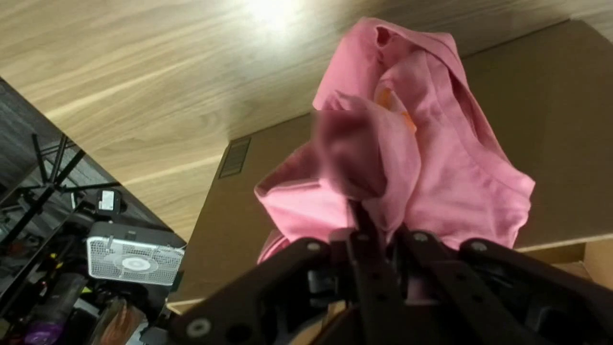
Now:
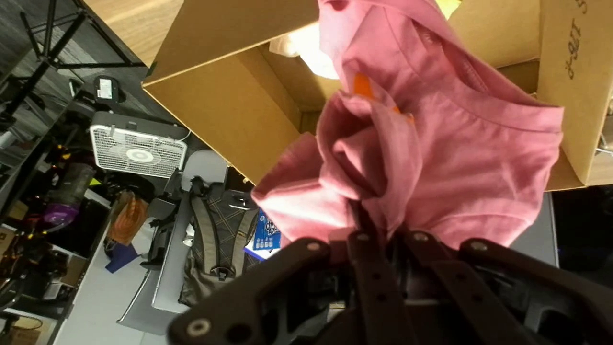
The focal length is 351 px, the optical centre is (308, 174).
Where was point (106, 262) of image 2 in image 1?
out of view
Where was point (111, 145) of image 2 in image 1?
[107, 254]
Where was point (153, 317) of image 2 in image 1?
out of view
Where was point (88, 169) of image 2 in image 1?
[80, 279]
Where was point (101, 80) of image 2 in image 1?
[104, 192]
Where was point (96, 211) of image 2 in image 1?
[82, 322]
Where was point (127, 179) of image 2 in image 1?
[120, 285]
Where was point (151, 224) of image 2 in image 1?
[141, 333]
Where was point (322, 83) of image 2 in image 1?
hidden
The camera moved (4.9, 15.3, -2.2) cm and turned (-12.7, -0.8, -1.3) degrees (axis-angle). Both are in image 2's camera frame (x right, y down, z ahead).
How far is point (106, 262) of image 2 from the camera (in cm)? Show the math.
Same point in image 1: out of view, so can't triangulate
Depth by eye ~ 319.3 cm
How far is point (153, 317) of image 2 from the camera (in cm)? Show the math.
Same point in image 1: out of view, so can't triangulate
Depth by eye ~ 227.8 cm
